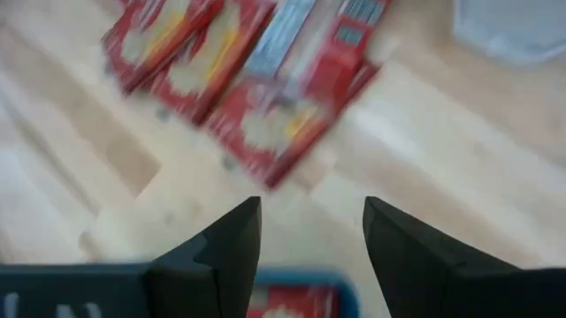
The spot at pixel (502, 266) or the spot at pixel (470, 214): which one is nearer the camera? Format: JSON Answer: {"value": "spot at pixel (502, 266)"}
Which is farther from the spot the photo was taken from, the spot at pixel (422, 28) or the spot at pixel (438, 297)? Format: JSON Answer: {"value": "spot at pixel (422, 28)"}
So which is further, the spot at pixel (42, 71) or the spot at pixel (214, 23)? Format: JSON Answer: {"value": "spot at pixel (42, 71)"}
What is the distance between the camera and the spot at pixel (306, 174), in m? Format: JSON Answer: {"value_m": 0.253}
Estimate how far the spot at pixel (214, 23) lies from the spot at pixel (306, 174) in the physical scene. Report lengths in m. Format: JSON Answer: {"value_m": 0.185}
